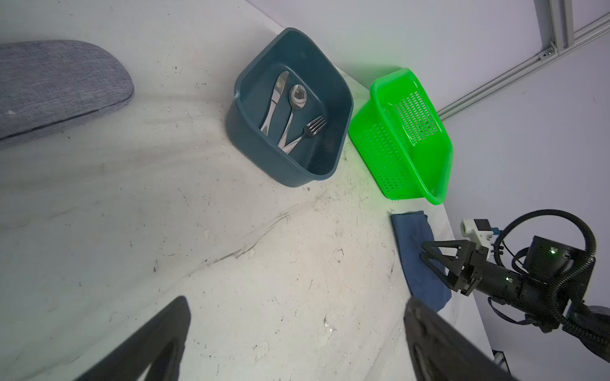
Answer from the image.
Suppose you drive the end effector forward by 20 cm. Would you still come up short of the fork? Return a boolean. true
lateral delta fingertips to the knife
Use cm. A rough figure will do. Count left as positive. 3
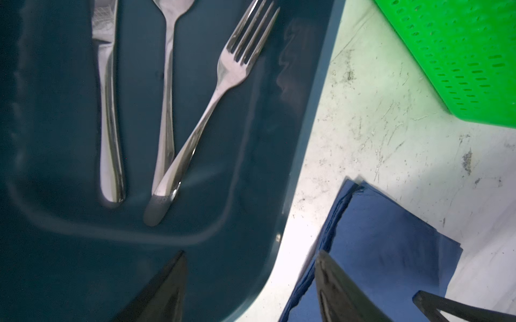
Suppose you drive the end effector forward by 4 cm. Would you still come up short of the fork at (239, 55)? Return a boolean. true
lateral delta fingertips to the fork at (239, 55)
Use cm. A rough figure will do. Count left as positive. 1
